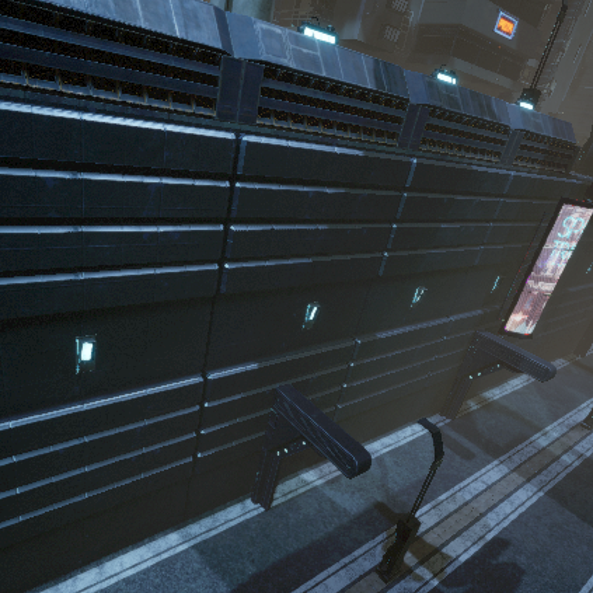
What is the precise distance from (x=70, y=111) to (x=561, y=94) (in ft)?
155

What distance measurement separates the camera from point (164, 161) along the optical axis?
8664 mm

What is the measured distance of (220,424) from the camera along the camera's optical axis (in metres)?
12.9

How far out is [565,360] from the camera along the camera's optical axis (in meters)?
33.7

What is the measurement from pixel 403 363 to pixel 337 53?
1159 cm

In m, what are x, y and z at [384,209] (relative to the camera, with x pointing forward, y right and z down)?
(13.56, 2.51, -2.45)

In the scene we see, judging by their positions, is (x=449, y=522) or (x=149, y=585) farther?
(x=449, y=522)

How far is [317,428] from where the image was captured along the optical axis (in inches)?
490

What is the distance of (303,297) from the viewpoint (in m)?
13.2

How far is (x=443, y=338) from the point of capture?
2007cm

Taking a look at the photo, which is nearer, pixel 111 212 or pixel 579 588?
pixel 111 212

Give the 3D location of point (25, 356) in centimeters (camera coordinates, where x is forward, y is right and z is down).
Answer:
(851, -542, 122)

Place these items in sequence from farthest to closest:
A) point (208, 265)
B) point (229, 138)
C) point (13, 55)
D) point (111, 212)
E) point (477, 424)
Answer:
point (477, 424)
point (208, 265)
point (229, 138)
point (111, 212)
point (13, 55)

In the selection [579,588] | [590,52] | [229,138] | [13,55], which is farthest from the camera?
[590,52]

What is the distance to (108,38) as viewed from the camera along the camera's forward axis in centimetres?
787

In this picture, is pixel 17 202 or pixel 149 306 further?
pixel 149 306

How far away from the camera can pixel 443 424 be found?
22700 mm

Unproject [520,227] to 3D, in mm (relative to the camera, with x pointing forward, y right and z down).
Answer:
(19908, 9312, -2751)

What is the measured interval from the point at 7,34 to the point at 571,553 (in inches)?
871

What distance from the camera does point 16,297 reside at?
7795 millimetres

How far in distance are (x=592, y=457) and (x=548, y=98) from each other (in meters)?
32.4

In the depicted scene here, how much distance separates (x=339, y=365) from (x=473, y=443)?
404 inches

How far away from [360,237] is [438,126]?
173 inches
